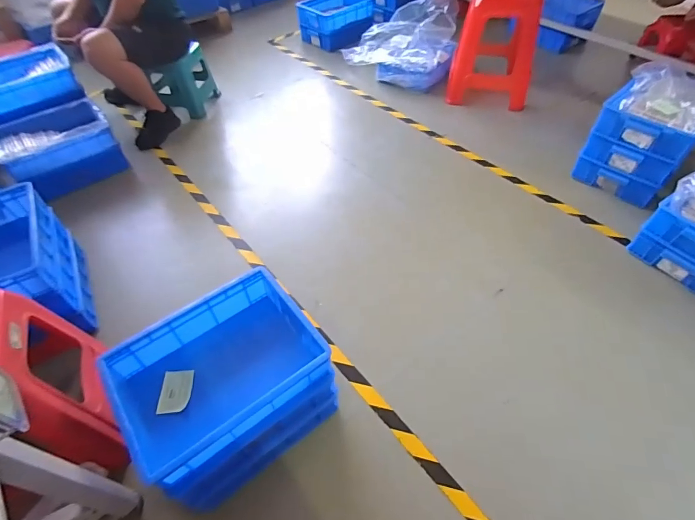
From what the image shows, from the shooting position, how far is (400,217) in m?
1.454

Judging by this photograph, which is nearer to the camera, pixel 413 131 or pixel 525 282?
pixel 525 282

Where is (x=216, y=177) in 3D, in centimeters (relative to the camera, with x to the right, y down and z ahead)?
(-53.8, -33.9, 161.9)

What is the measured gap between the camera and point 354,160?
1.614m

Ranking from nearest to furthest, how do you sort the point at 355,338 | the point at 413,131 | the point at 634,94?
the point at 355,338 < the point at 634,94 < the point at 413,131

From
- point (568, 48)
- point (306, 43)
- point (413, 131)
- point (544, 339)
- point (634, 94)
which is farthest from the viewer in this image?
point (306, 43)

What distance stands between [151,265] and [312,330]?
1.118 metres

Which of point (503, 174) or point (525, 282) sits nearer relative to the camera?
point (525, 282)

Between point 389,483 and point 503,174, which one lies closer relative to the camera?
point 389,483

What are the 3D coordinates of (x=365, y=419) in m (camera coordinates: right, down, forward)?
(0.046, 0.414, 1.017)

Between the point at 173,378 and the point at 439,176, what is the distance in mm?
1147

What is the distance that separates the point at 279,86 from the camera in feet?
6.714

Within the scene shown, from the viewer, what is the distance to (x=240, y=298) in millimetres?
973

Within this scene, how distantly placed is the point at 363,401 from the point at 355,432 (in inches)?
3.14

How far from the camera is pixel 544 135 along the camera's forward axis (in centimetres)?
181.2

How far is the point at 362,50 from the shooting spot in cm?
204.5

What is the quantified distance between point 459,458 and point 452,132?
1405 millimetres

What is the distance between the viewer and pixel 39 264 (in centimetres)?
100.7

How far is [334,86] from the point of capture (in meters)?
1.980

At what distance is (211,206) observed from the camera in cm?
148.5

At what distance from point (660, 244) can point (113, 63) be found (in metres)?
1.938

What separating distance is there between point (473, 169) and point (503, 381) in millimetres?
832

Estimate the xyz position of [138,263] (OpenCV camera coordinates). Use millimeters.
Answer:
(-869, 17, 1639)
